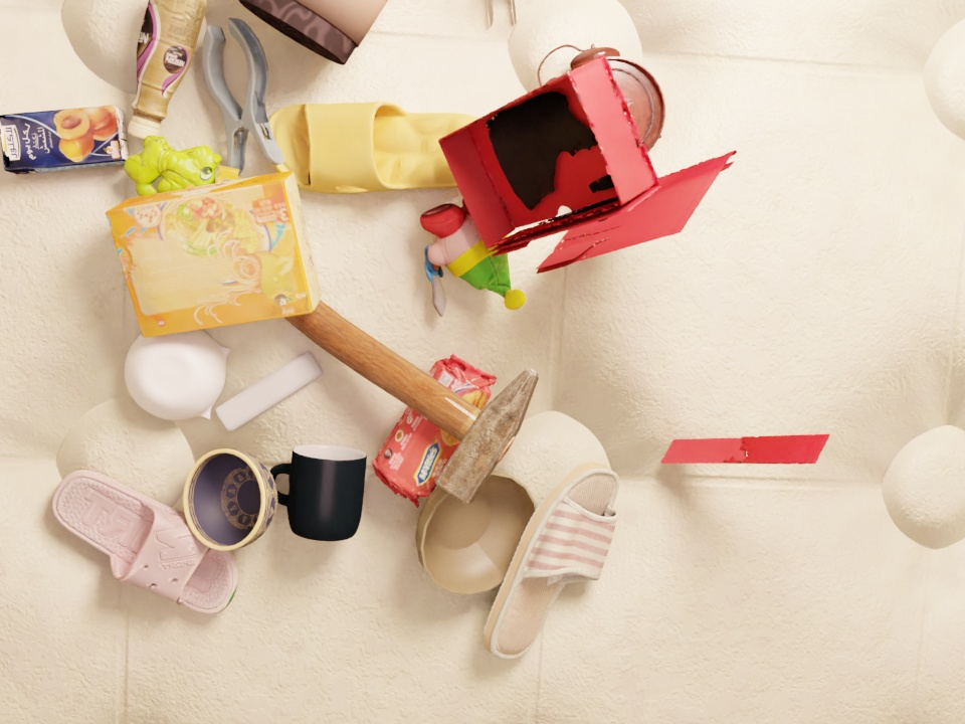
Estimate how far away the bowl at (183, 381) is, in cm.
104.1
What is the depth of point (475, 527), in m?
1.05
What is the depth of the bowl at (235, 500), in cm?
105.1
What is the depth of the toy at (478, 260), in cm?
103.6
